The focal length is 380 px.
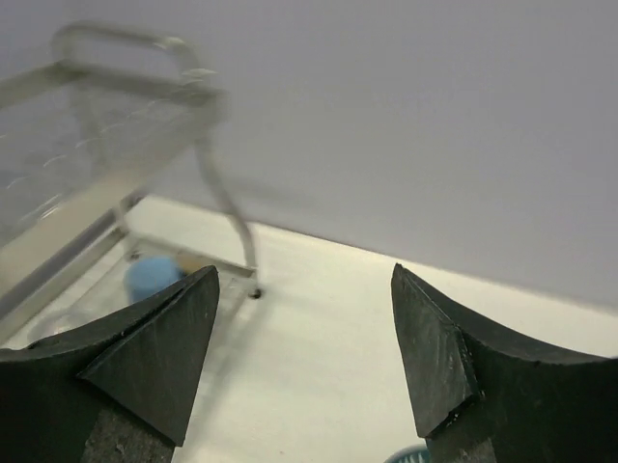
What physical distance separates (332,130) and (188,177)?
0.353m

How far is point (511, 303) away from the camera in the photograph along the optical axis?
0.693 m

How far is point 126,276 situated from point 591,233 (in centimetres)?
72.6

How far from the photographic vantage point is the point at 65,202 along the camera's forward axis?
0.287 metres

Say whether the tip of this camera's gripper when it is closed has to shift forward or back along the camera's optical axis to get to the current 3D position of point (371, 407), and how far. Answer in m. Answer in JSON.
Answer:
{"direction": "forward", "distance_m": 0.394}

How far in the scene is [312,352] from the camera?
2.000 ft

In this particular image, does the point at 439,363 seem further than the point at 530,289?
No

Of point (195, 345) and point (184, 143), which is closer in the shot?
point (195, 345)

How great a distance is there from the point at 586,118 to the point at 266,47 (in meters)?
0.484

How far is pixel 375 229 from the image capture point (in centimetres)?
76.1

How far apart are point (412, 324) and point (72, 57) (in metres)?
0.588

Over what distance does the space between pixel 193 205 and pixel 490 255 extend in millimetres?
644

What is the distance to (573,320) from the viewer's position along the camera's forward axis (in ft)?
2.191

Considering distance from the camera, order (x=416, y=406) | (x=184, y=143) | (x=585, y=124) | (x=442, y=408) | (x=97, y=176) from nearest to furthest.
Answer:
1. (x=442, y=408)
2. (x=416, y=406)
3. (x=97, y=176)
4. (x=184, y=143)
5. (x=585, y=124)

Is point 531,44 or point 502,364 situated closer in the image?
point 502,364

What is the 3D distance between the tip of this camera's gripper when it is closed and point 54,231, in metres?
0.233

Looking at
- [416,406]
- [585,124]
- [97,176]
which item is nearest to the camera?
[416,406]

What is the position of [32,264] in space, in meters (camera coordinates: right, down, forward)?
(-0.206, 0.025, 0.271)

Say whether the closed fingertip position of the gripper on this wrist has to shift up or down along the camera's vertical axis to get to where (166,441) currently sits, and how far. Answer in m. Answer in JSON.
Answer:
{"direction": "down", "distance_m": 0.038}

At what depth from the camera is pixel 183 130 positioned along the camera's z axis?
1.319 feet

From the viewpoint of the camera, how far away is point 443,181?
0.652 meters

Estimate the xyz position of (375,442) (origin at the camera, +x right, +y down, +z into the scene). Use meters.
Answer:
(0.078, 0.286, 0.506)

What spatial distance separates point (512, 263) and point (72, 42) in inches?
30.95

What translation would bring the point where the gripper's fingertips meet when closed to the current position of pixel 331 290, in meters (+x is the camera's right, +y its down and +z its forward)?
(0.033, 0.096, 0.559)

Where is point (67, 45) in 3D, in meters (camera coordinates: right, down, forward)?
(-0.319, -0.235, 0.478)

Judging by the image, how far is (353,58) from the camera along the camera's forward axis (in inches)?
22.40

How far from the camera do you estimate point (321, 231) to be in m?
0.807
